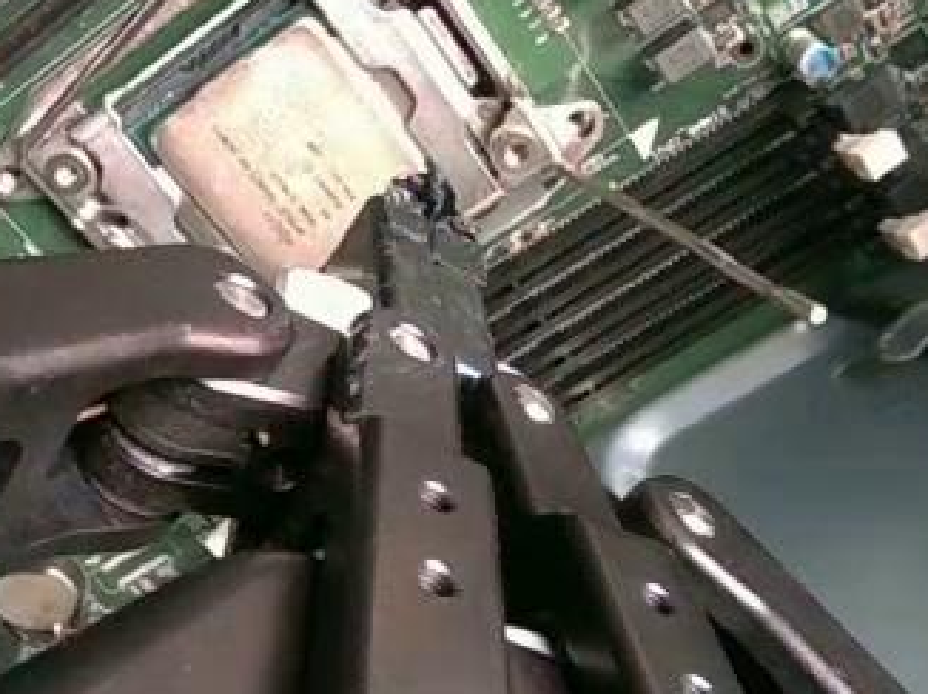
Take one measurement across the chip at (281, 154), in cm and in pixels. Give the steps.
Physical span ≈ 3.9 cm
Opposite edges: (214, 218), (368, 74)
Apparent span = √((368 - 214)² + (218 - 74)²) = 211 px
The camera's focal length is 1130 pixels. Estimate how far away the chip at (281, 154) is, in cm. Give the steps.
Depth = focal length × physical span / apparent span = 1130 × 3.9 / 211 = 20.9 cm
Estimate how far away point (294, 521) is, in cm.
10.9
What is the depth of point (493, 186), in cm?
21.2
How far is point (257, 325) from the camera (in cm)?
11.1
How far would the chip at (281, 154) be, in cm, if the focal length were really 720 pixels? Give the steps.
Depth = focal length × physical span / apparent span = 720 × 3.9 / 211 = 13.3 cm
